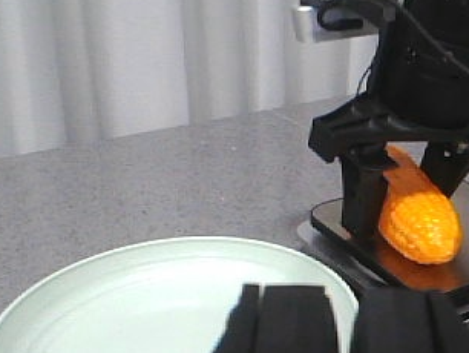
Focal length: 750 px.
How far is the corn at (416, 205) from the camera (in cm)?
47.9
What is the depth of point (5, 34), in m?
0.686
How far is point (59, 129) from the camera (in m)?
0.745
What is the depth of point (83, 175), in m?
0.686
